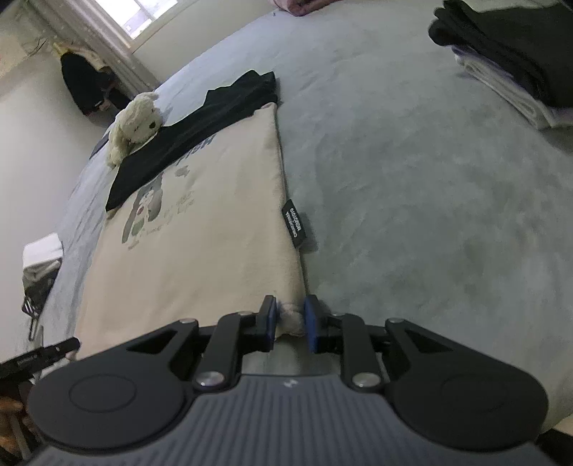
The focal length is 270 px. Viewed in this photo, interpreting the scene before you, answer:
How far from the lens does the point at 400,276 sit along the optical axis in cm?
14.1

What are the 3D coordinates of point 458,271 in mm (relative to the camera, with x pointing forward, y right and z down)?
(124, 93, 18)

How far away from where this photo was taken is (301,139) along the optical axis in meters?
0.256

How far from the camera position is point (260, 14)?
1.767 meters

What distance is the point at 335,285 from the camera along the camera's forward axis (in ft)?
0.523

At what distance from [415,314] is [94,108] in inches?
118.12

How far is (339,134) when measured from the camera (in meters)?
0.232

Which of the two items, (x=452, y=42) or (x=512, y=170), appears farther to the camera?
(x=452, y=42)

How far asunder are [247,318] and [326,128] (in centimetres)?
21.1

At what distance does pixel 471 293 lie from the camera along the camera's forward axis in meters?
0.115

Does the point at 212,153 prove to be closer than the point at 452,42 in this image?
No

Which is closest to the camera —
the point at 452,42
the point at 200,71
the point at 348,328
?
the point at 348,328

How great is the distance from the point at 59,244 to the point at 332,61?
0.934 metres

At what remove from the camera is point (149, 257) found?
28.0 centimetres

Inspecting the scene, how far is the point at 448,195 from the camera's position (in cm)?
14.9

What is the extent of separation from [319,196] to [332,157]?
43 mm

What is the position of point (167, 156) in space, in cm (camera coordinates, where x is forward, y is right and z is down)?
(39.3, -20.0, -13.5)
